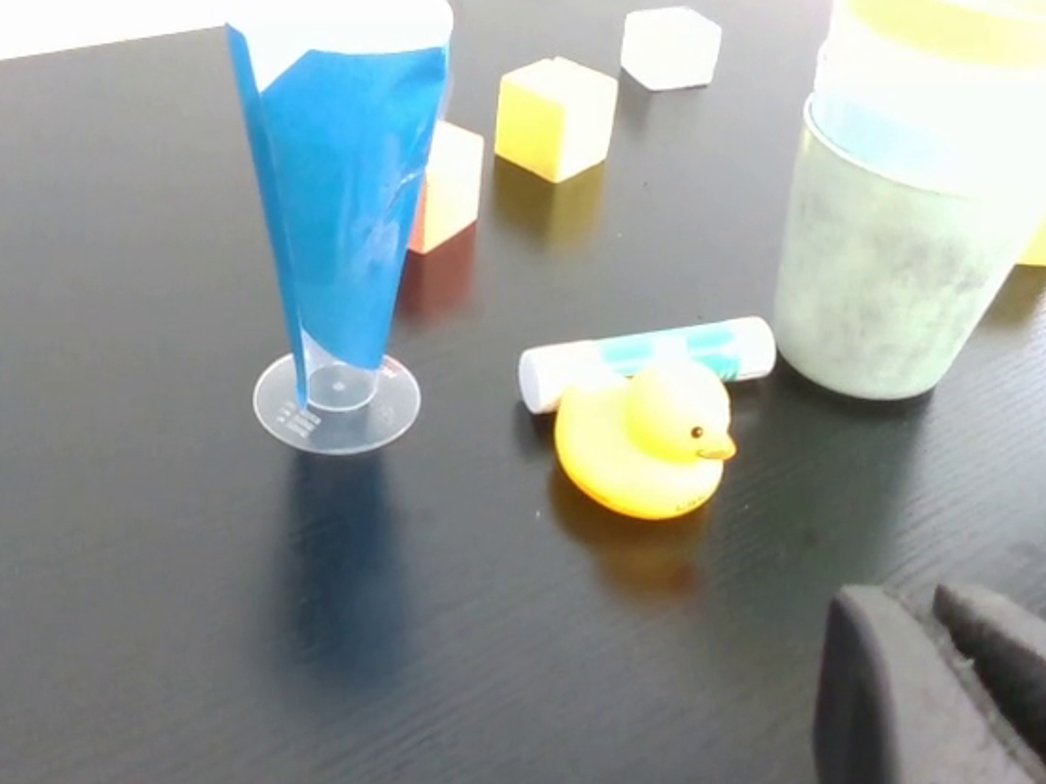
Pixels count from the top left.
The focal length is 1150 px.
> Range to the duck in millimetres? A rough figure will do. Just the number.
308
> Can the hand, opened 30 mm, get around the duck? Reply YES or NO.
NO.
